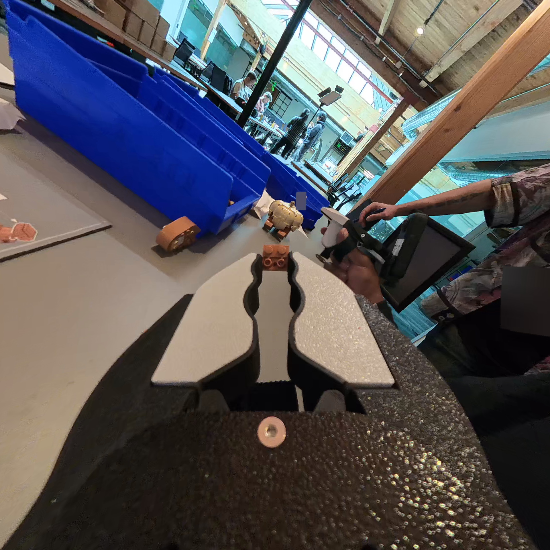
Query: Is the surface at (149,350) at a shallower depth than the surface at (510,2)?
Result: Yep
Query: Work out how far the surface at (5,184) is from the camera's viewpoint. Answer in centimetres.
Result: 19.8 cm
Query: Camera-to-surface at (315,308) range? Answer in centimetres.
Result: 8.7 cm
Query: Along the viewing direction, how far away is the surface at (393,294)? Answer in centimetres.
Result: 86.4 cm
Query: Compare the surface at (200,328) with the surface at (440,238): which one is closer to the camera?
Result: The surface at (200,328)
